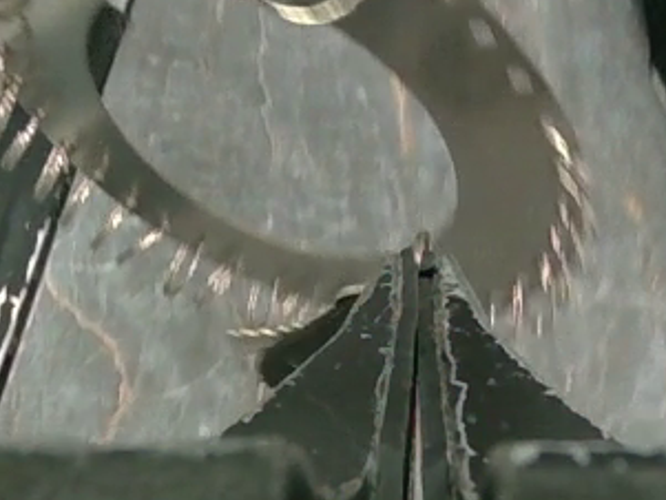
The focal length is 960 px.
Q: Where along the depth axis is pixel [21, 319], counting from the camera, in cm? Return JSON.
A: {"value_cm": 43}
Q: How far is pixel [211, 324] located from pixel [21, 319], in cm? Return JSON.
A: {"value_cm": 8}
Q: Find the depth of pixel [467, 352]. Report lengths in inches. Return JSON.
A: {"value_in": 4}
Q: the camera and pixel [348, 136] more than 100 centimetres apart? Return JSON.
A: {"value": false}
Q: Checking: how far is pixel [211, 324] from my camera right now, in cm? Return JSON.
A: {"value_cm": 47}
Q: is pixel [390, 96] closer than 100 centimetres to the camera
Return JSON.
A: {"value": true}
